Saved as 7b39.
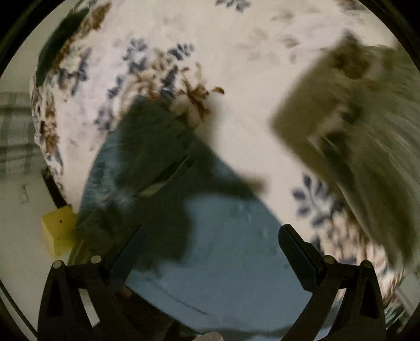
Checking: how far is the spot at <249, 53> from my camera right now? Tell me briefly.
13.2 cm.

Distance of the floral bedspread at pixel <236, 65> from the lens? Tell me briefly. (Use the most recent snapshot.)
Estimated at 13.8 cm.

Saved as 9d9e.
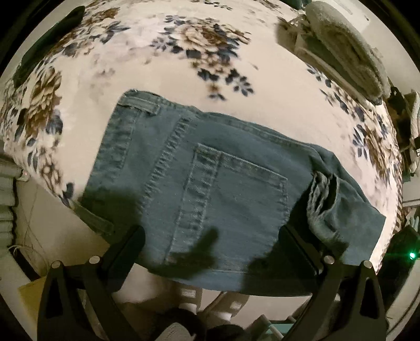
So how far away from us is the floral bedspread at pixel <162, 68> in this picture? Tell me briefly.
18.0 cm.

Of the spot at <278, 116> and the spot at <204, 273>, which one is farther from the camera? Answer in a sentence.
The spot at <278, 116> is the farther one.

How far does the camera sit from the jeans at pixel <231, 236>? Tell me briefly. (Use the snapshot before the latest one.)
Roughly 17.8 cm from the viewpoint.

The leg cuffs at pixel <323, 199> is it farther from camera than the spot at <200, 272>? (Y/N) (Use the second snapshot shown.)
Y.

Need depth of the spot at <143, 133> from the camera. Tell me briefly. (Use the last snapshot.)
16.1 cm or so.

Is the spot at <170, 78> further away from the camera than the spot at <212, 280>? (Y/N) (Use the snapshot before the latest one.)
N.

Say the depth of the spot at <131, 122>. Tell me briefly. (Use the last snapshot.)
Roughly 15.9 cm.

